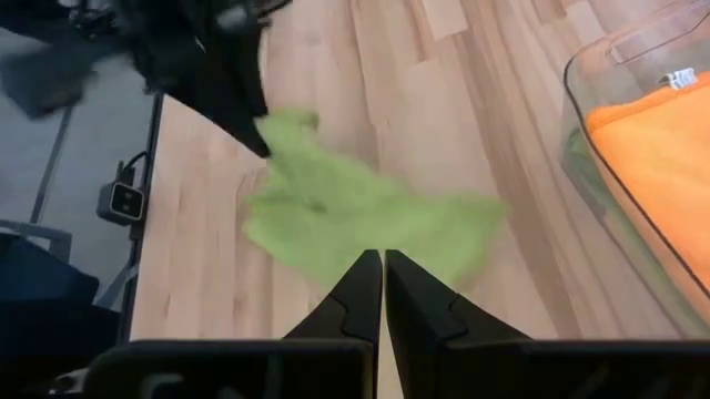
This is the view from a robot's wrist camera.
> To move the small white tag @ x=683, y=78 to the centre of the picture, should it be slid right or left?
Left
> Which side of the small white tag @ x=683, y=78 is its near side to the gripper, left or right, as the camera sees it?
Left
